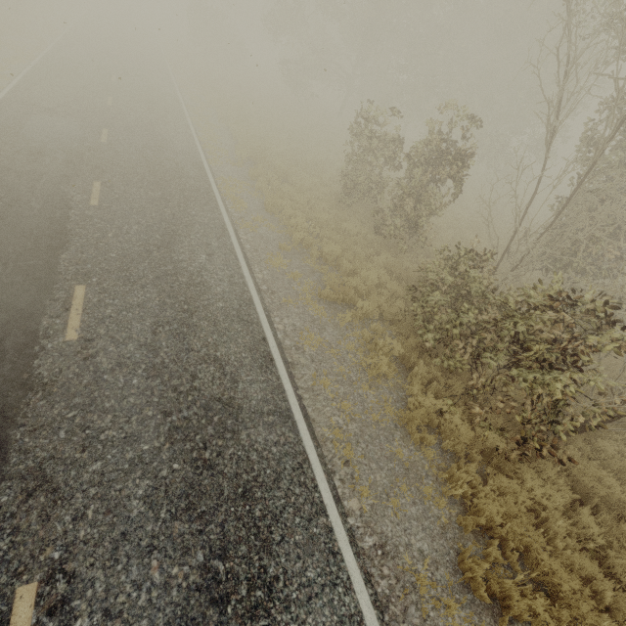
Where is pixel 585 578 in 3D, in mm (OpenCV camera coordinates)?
(4603, 4487, 5289)

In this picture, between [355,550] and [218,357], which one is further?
[218,357]

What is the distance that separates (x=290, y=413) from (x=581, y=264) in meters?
11.0

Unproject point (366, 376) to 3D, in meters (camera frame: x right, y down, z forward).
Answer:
(1.24, 1.46, 7.25)

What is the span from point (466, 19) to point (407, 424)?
33080 millimetres

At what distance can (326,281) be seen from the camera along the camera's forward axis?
31.7 ft

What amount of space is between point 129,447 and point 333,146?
69.0ft

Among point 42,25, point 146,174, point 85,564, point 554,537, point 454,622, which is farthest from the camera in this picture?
point 42,25

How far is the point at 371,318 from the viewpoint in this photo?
8.78 meters

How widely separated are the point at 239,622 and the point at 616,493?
751 cm

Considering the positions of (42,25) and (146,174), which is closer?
(146,174)

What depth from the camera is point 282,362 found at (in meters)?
6.66

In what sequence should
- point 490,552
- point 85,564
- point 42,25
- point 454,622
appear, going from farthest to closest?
1. point 42,25
2. point 490,552
3. point 454,622
4. point 85,564

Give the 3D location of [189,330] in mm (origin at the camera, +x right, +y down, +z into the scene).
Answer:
(-2554, 353, 6461)

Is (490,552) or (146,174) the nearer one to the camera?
(490,552)

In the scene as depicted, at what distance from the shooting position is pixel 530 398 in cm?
605

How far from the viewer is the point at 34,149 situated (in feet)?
32.9

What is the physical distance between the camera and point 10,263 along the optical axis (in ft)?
21.0

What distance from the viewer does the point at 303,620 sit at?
378 centimetres

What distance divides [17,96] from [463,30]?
29.5 metres

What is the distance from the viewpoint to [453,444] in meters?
6.29
